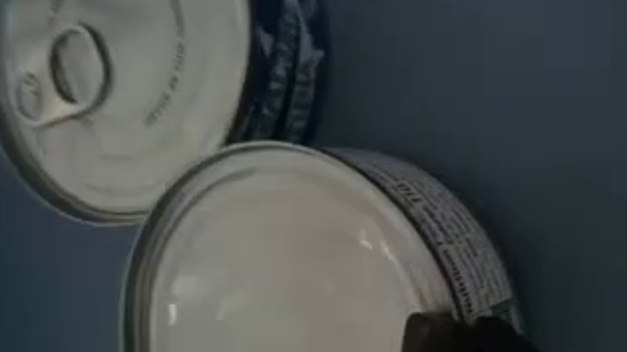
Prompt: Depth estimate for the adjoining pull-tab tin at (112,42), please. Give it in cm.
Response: 16.1 cm.

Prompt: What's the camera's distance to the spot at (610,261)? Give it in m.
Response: 0.130 m.

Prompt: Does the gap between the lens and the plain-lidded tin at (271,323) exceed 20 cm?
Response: No.

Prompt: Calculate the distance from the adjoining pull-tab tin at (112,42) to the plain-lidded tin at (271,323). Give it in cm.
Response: 7.8 cm.

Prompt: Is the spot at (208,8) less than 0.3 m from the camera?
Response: Yes.

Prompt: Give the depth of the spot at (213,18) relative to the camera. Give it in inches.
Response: 5.7 in.

